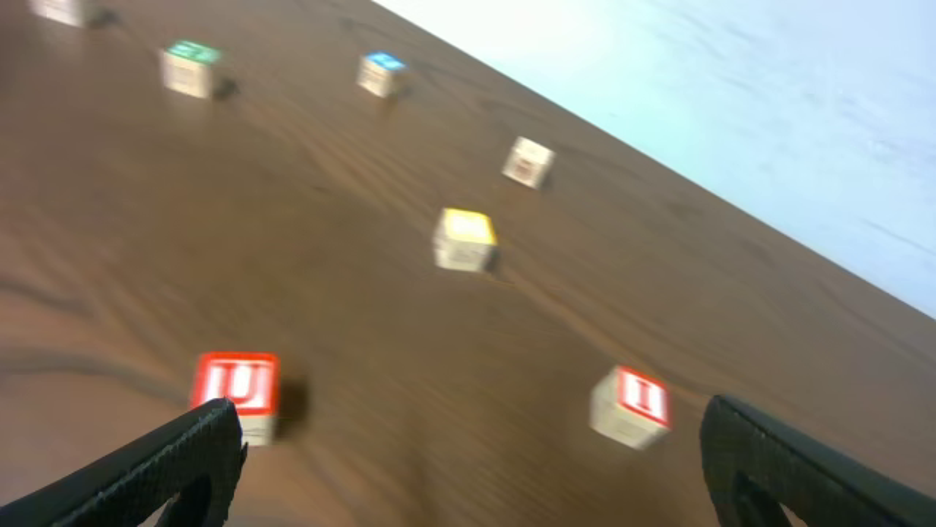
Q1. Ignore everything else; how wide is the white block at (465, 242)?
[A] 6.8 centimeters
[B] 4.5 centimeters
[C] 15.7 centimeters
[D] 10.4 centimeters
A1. [B] 4.5 centimeters

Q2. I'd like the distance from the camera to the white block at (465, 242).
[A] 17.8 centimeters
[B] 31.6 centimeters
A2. [B] 31.6 centimeters

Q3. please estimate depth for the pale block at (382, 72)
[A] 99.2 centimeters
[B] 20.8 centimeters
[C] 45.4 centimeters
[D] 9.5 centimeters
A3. [C] 45.4 centimeters

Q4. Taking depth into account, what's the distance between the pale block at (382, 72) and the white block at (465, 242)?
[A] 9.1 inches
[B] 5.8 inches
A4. [A] 9.1 inches

